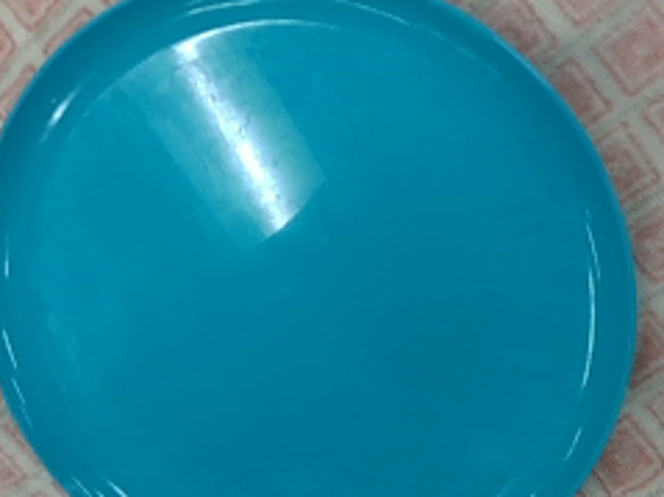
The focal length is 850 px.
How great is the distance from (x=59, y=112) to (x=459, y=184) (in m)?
0.11

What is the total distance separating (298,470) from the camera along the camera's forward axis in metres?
0.24

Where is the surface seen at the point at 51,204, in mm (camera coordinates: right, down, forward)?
(-77, -12, 238)

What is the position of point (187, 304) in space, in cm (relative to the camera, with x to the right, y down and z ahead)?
(-4.0, 1.5, 23.7)

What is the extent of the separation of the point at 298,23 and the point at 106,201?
7.2 cm

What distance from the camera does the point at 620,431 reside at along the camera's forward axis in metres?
0.22

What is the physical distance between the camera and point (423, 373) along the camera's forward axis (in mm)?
225

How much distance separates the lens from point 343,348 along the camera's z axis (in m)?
0.23

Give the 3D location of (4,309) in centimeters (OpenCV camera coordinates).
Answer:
(-9.2, 1.7, 24.4)

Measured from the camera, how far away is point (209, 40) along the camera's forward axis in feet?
0.72

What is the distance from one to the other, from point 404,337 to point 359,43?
0.08 metres

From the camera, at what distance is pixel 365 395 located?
9.07 inches

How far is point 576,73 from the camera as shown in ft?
0.68

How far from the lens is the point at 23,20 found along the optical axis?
0.23 m

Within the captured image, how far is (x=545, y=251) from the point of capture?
21.2 cm

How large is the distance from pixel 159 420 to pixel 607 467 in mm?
125

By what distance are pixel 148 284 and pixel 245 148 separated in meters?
0.05
